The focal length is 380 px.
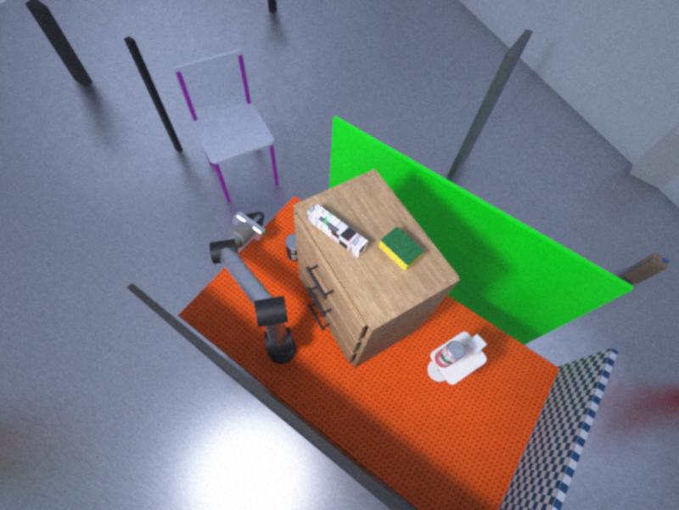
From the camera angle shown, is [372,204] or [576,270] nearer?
[372,204]

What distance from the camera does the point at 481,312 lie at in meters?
2.07

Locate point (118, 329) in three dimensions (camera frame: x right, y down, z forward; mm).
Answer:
(-1360, 457, 2353)

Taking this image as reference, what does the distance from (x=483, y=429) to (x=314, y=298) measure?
0.75 metres

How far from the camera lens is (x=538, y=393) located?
1.40m

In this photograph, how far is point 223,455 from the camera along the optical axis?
2078mm

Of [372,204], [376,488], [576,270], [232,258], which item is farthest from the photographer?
[576,270]

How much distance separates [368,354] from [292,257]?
511 mm

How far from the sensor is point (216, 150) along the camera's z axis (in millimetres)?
2448

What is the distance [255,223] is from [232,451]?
136.0cm

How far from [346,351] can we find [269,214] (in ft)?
5.51

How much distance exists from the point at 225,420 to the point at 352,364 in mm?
1155

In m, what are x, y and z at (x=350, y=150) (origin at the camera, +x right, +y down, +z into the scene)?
(0.048, -0.472, 1.738)

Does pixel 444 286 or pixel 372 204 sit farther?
pixel 372 204

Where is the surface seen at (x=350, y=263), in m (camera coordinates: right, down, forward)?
(0.029, 0.022, 1.045)

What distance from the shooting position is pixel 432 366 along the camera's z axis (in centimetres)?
141.5

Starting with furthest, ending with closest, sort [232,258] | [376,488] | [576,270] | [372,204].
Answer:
[576,270], [232,258], [372,204], [376,488]

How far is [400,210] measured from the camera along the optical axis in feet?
3.72

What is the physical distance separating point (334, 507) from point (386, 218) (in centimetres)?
168.4

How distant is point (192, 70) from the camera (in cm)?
227.2

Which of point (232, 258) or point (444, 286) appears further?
point (232, 258)

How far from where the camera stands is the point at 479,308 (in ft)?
6.74

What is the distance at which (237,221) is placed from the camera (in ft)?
4.88
